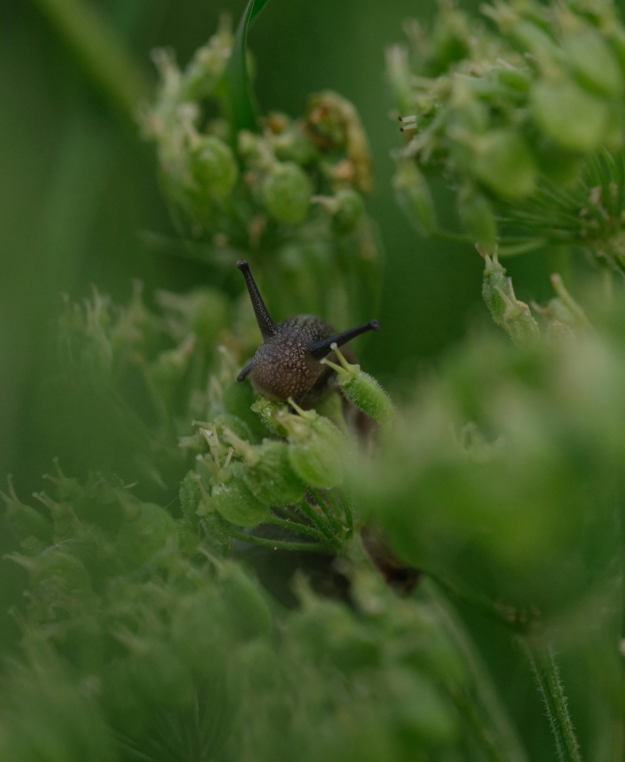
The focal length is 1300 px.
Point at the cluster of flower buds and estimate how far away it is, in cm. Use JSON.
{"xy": [267, 187], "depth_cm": 15.3}
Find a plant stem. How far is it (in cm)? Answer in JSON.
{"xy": [281, 543], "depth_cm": 12.5}
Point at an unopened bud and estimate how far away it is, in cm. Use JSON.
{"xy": [313, 447], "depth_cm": 12.0}
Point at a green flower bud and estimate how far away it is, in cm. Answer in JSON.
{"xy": [268, 471], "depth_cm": 12.1}
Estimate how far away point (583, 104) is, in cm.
11.1
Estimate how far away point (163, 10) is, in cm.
20.9
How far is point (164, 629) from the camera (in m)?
0.117
